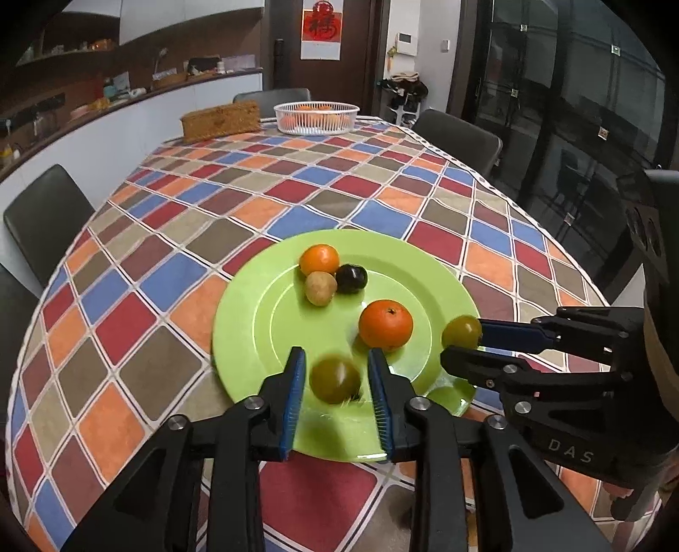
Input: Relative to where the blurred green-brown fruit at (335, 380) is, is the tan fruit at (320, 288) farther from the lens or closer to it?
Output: farther
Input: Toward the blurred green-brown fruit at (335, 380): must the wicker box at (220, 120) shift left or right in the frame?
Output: right
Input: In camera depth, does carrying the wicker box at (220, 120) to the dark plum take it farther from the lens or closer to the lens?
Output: closer
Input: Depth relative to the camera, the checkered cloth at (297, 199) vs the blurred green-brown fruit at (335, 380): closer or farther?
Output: farther
